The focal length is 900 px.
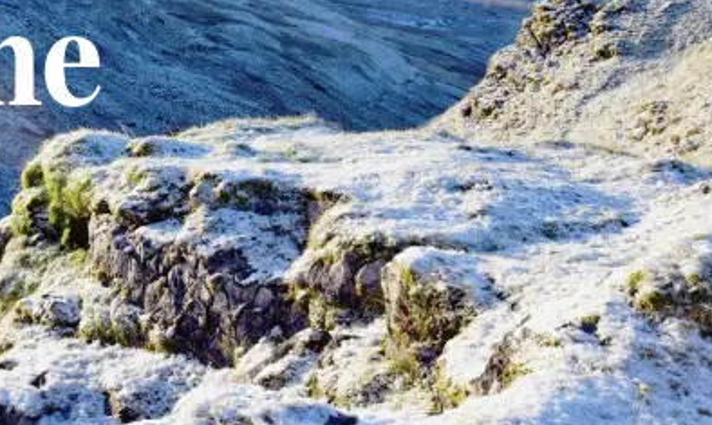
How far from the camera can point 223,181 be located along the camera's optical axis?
20.8 meters

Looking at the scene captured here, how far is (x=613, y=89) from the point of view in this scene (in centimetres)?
3982

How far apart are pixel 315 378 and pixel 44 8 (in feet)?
211

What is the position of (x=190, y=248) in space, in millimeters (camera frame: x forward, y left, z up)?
(19581, 3642, -795)

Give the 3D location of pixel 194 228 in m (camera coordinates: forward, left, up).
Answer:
(20.00, 3.64, -0.36)

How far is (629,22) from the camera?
43.3 m

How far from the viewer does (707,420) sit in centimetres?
1147

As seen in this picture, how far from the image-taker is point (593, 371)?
12.1m

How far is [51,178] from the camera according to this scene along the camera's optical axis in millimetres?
24705

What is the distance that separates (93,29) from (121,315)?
5811cm

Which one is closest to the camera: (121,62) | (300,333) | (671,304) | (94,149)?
(671,304)

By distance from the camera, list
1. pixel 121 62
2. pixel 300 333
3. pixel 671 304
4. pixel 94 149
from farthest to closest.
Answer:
1. pixel 121 62
2. pixel 94 149
3. pixel 300 333
4. pixel 671 304

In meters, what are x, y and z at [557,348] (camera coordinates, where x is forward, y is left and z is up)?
(12.82, -2.77, -1.89)

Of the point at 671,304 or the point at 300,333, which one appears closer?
the point at 671,304

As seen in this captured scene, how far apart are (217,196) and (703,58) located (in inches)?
996

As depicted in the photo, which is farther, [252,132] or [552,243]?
[252,132]

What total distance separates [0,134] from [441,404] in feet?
151

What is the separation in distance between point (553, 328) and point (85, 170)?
14.9 meters

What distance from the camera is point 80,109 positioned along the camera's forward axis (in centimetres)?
6063

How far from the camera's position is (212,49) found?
7886 cm

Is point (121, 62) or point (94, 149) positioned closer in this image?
point (94, 149)

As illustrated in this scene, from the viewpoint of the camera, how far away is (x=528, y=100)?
139 feet

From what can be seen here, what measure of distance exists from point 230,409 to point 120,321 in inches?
365
